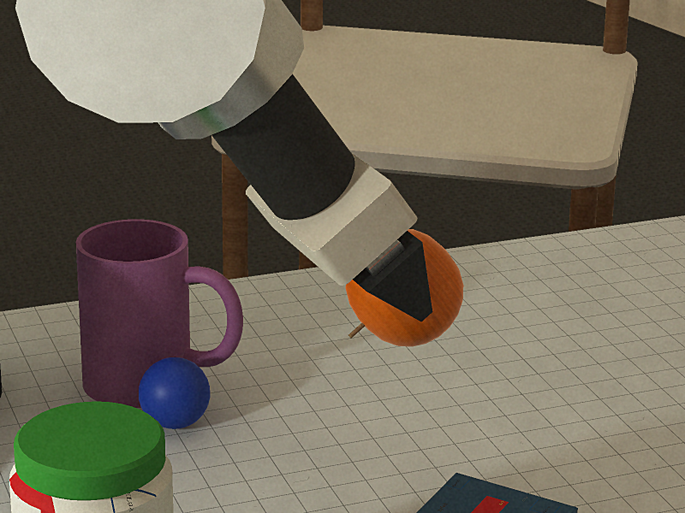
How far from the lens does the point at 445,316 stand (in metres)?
0.990

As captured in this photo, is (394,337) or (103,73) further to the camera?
(394,337)

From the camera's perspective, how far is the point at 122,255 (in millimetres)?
1178

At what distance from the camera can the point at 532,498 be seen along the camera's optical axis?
1.006m

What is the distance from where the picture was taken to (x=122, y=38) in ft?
2.724

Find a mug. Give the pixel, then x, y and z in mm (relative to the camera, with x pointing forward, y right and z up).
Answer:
(140,305), at (1123, -121, -29)

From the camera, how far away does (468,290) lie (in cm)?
131.4

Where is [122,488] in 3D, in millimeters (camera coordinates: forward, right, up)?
(830, -97, -103)

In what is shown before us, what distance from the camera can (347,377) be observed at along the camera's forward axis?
119.1 centimetres

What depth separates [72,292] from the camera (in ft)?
8.927

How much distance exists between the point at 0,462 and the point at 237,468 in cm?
13.7

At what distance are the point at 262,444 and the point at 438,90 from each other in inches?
43.18

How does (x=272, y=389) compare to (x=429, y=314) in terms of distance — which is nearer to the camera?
(x=429, y=314)

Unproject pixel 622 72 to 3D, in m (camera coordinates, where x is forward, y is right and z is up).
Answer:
(2.224, 0.331, 0.218)

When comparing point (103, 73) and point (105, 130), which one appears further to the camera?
point (105, 130)

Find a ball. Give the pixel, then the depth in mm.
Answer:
(174, 392), 1102 mm

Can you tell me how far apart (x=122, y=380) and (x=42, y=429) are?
28.7 cm

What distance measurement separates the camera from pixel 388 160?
198.5cm

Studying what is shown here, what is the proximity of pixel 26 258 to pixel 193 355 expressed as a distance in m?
1.716
